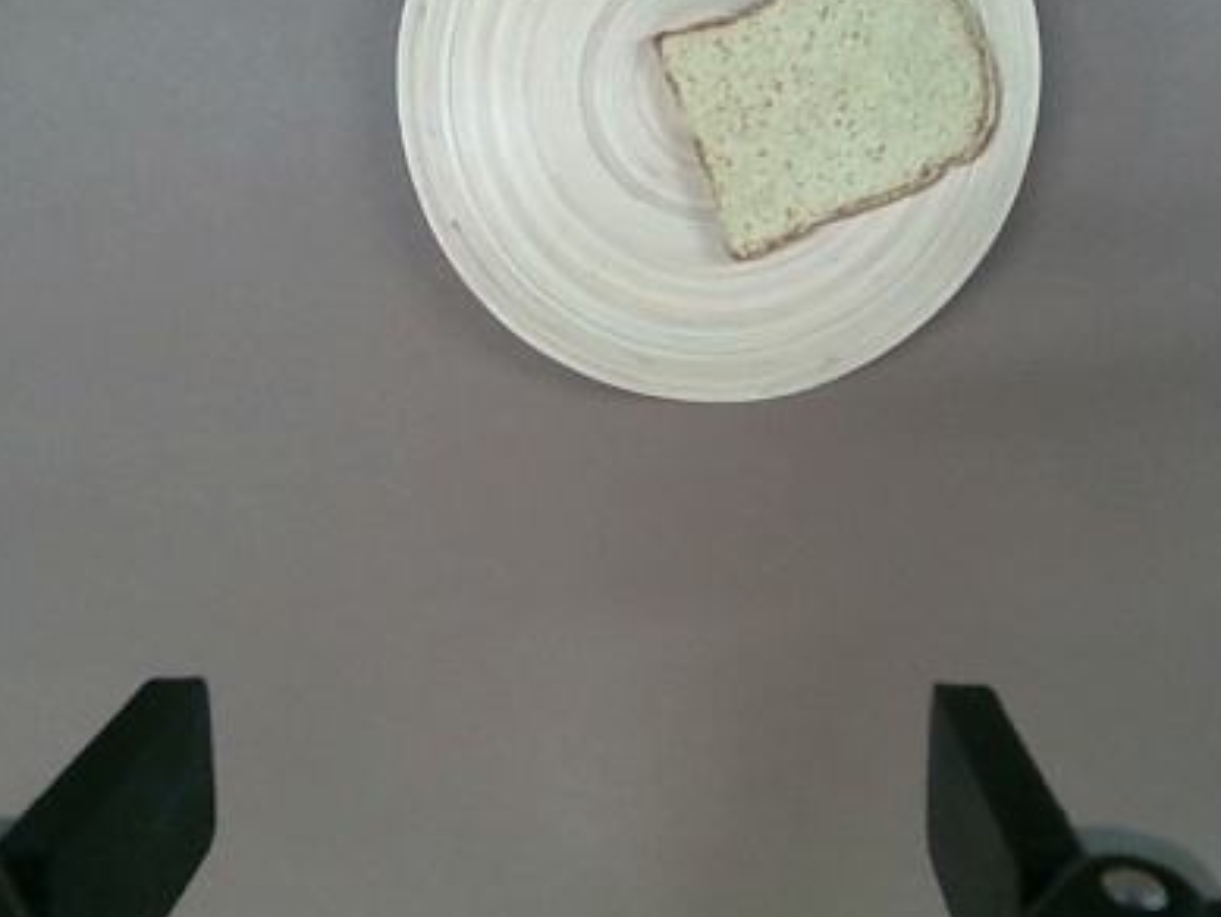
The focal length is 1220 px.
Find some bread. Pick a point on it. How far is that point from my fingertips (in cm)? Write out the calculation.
Where the fingertips would meet: pixel (570, 756), depth ≈ 16.4 cm
Bread: pixel (836, 95), depth ≈ 57.2 cm
Forward = object depth - fingertip depth = 57.2 - 16.4 = 40.8 cm
Right of the fingertips ≈ 9.9 cm
Down from the fingertips ≈ -15.6 cm
Straight-line distance = √(forward² + right² + down²) = √(40.8² + 9.9² + (-15.6)²) = 44.8 cm
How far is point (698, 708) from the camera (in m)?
0.662
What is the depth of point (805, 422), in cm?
63.8
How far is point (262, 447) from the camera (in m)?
0.649
